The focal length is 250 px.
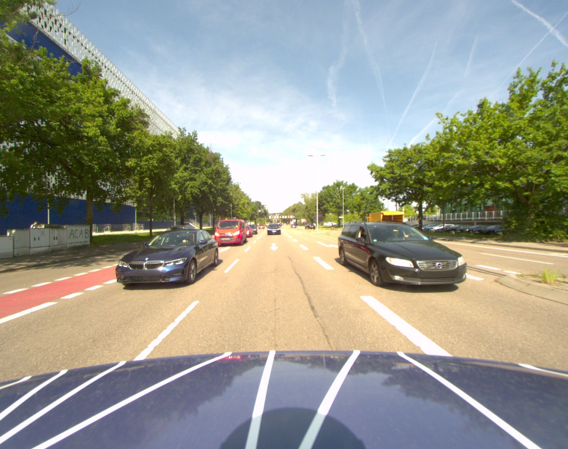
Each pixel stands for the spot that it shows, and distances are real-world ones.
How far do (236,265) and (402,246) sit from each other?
6.21 meters

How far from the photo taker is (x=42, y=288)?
6900 mm

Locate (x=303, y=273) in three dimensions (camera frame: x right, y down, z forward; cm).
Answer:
(61, 159, 808)

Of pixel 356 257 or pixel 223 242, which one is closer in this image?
pixel 356 257

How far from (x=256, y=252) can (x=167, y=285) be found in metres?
8.80

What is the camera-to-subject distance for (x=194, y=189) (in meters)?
34.3

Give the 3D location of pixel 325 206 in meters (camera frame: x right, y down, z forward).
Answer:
(10.86, -4.76, 67.95)

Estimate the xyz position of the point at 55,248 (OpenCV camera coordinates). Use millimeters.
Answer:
(-14041, 1488, 14635)

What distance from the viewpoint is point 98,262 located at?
11980 millimetres

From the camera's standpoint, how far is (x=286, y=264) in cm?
1001

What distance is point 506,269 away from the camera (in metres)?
8.60

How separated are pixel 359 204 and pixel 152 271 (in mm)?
48855

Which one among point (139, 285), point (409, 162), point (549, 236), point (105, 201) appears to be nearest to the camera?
point (139, 285)

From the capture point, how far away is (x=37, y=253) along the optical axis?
1352 cm

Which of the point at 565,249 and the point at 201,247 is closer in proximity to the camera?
the point at 201,247

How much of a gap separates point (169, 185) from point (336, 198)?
165 ft

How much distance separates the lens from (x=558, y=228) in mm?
19424

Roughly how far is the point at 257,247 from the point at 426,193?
2273 cm

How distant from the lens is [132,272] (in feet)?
18.5

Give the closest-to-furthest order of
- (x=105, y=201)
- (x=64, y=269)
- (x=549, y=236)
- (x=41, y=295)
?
(x=41, y=295)
(x=64, y=269)
(x=549, y=236)
(x=105, y=201)

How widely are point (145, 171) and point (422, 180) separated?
99.3 feet

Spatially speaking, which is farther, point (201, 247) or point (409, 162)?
point (409, 162)

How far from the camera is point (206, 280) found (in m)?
7.45
